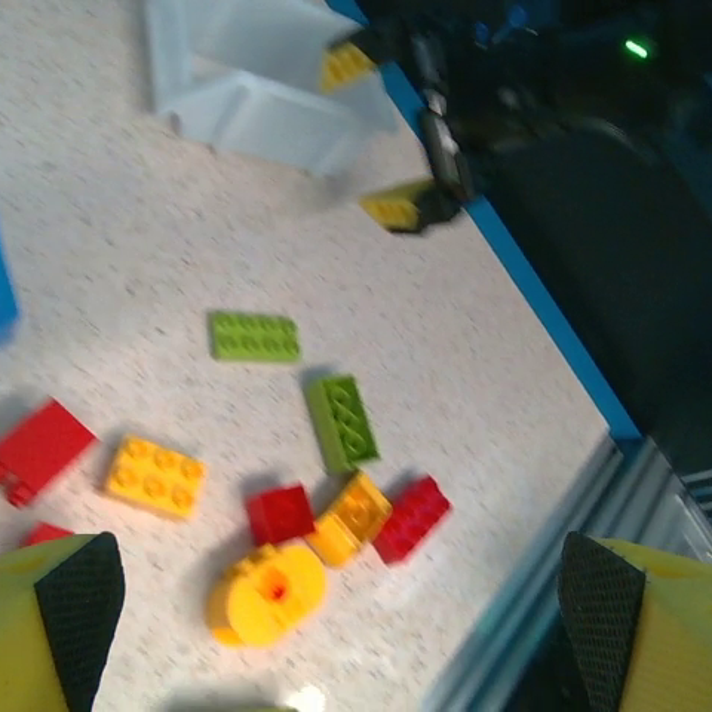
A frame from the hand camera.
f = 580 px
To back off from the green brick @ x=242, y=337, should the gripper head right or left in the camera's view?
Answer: right
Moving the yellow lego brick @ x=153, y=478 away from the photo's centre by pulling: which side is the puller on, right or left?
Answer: left
